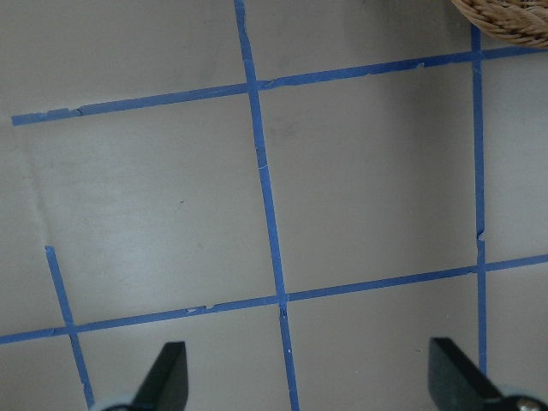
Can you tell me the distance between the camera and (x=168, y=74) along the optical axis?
1.324 feet

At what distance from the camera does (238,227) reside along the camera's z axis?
0.442 metres

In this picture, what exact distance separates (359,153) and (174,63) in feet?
0.699

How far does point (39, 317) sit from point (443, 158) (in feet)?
1.603

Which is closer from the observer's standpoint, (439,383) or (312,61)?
(439,383)

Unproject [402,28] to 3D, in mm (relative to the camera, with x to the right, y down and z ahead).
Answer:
(128, -180, 405)

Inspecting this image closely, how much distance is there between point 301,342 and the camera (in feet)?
1.564

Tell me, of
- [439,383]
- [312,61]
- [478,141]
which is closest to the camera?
[439,383]

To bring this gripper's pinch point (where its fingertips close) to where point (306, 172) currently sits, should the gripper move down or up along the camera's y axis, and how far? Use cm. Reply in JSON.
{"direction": "up", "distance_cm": 9.3}

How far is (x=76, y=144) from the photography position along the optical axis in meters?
0.414

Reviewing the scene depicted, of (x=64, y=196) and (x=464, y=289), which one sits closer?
(x=64, y=196)

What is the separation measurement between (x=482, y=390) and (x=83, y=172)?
415mm

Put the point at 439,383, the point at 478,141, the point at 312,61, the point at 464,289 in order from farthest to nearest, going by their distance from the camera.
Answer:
the point at 464,289 → the point at 478,141 → the point at 312,61 → the point at 439,383

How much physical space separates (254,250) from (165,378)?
0.329 m

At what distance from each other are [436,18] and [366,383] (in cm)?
42.3

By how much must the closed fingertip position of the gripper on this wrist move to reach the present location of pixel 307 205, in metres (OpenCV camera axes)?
(0.024, -0.058, 0.280)

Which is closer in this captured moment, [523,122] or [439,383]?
[439,383]

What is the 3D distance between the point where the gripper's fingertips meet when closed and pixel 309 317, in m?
0.320

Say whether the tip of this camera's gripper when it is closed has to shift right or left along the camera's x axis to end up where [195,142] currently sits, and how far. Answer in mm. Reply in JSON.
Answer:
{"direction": "left", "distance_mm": 96}

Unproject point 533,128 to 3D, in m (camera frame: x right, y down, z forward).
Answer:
(0.281, -0.084, 0.433)

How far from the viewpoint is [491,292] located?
18.67 inches

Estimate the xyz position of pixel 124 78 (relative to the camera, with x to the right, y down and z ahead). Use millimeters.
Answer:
(-153, -129, 403)

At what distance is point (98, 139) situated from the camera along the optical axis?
0.414 metres

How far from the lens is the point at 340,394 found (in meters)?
0.495

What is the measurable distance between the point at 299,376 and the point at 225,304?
0.428 feet

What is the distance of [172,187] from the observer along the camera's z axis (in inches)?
16.89

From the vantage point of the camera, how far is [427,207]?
0.447 metres
